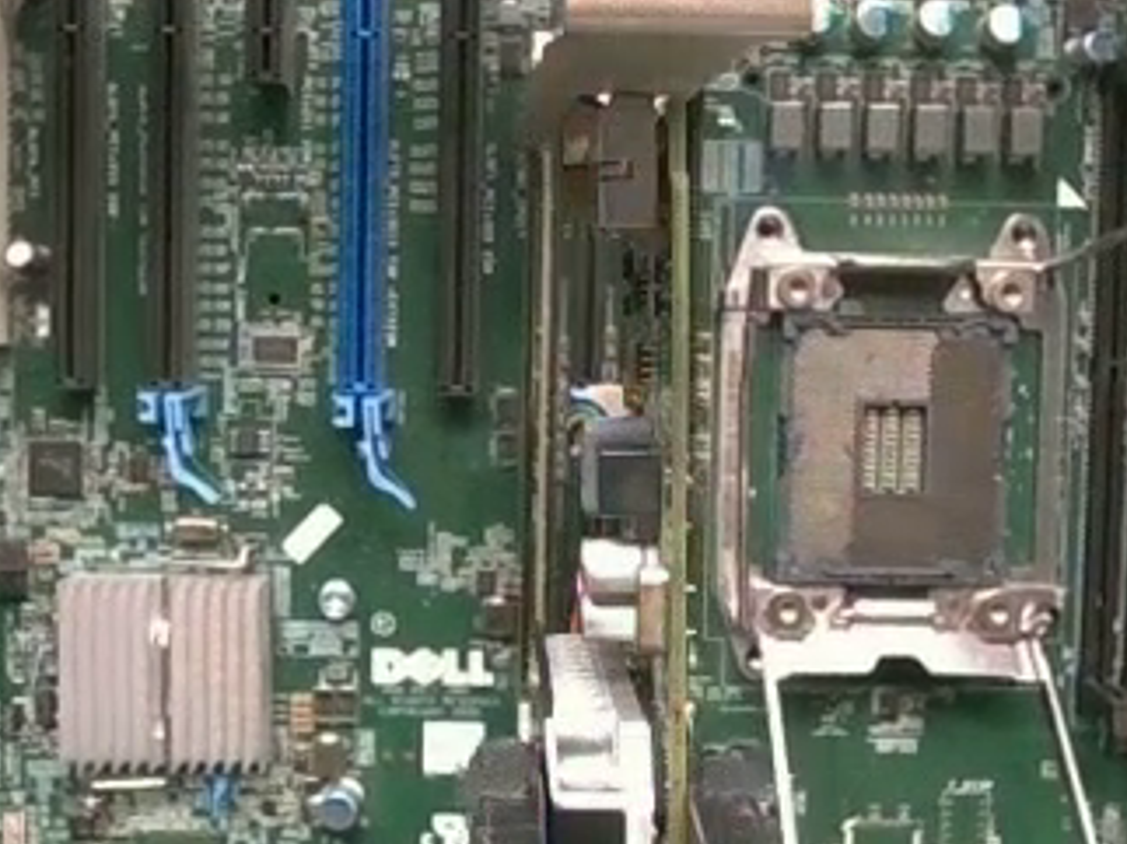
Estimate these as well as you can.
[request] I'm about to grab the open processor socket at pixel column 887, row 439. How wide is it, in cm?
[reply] 7.6
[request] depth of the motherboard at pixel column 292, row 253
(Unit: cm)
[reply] 29.8
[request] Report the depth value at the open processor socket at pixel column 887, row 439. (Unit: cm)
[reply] 30.2
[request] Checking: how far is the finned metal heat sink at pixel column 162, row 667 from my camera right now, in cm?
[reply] 29.4
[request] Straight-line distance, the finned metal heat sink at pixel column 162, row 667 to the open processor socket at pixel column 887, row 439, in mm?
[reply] 164
